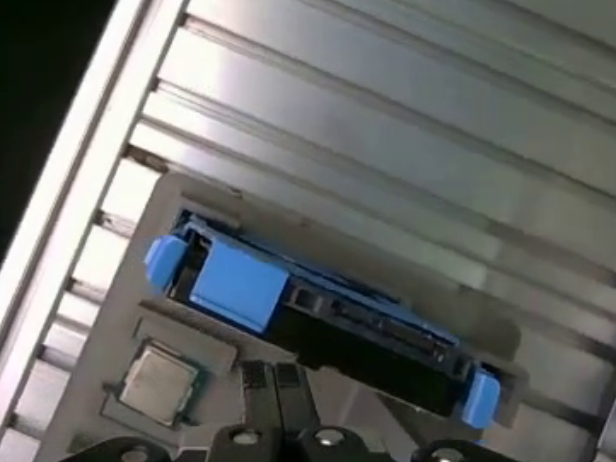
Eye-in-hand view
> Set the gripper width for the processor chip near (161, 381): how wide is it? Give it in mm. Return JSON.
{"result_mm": 34}
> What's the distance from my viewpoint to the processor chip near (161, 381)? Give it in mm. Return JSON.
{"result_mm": 347}
